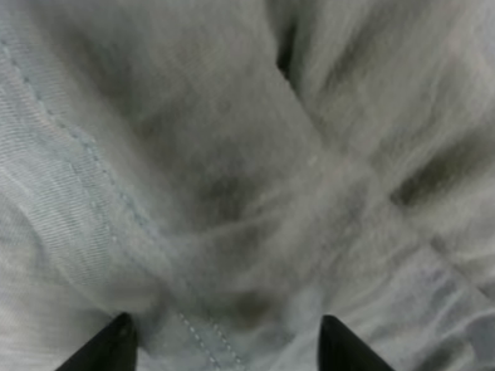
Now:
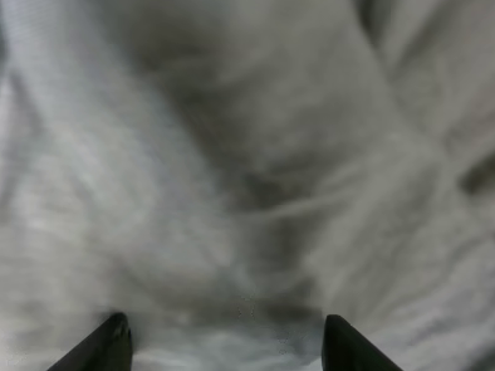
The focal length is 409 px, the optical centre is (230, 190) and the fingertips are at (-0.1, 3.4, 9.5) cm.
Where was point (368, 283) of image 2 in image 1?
[312, 294]
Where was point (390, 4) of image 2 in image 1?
[309, 35]
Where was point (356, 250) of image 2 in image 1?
[295, 264]
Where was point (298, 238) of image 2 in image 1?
[234, 257]
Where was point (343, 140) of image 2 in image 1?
[265, 166]
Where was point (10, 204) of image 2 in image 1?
out of view
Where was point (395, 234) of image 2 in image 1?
[332, 247]
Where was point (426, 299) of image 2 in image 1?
[368, 307]
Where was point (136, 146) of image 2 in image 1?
[69, 177]
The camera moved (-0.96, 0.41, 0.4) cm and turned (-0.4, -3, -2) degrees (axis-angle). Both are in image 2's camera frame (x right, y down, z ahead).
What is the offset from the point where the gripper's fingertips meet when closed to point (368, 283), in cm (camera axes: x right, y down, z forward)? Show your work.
Same point in image 1: (312, 294)
Lens distortion: small
With the camera's turn undone = (312, 294) rotated by (0.4, 3, 2) degrees = (331, 295)
Disparity in x = 331 - 368 = -37 px
Pixels from centre = 331 - 230 = 101 px
Depth = (focal length * move right - pixels from centre * move ahead) / disparity = (409 * (-0.96) - 101 * 0.4) / (-37) = (-392.64 - 40.4) / (-37) = -433.04 / (-37) = 11.7 cm
Right of the camera = (x - centre x) * depth / focal length = (368 - 230) * 11.7 / 409 = 3.9 cm
Down from the camera = (y - centre y) * depth / focal length = (283 - 190) * 11.7 / 409 = 2.7 cm
From the fingertips = (right, down, depth) - fingertips = (3.9, 2.7, 11.7) - (-0.1, 3.4, 9.5) = (4.0, -0.7, 2.2) cm
Between the fingers? no
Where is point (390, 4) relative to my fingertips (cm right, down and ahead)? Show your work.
Same point in image 1: (309, 35)
Lens distortion: small
With the camera's turn undone = (309, 35) rotated by (0.4, 3, 2) degrees = (337, 33)
Disparity in x = 337 - 390 = -53 px
Pixels from centre = 337 - 230 = 107 px
Depth = (focal length * move right - pixels from centre * move ahead) / disparity = (409 * (-0.96) - 107 * 0.4) / (-53) = (-392.64 - 42.8) / (-53) = -435.44 / (-53) = 8.2 cm
Right of the camera = (x - centre x) * depth / focal length = (390 - 230) * 8.2 / 409 = 3.2 cm
Down from the camera = (y - centre y) * depth / focal length = (4 - 190) * 8.2 / 409 = -3.7 cm
From the fingertips = (right, down, depth) - fingertips = (3.2, -3.7, 8.2) - (-0.1, 3.4, 9.5) = (3.3, -7.1, -1.3) cm
Between the fingers? no
